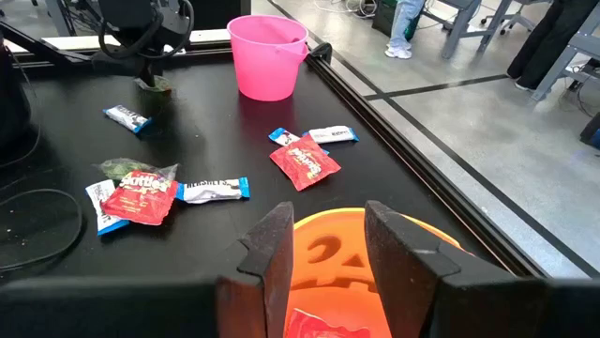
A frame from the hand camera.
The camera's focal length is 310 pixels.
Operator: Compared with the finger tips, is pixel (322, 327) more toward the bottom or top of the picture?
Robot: bottom
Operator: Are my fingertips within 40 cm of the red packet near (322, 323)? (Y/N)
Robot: Y
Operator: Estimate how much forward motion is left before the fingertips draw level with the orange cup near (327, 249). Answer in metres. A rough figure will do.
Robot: 0.12
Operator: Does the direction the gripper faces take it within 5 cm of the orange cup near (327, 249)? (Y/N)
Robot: N
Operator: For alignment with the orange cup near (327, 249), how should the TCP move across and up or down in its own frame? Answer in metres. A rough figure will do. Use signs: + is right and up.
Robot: (0.01, -0.10)
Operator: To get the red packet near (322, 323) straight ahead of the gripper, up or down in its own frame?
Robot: down
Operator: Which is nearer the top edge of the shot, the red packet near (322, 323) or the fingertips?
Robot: the fingertips
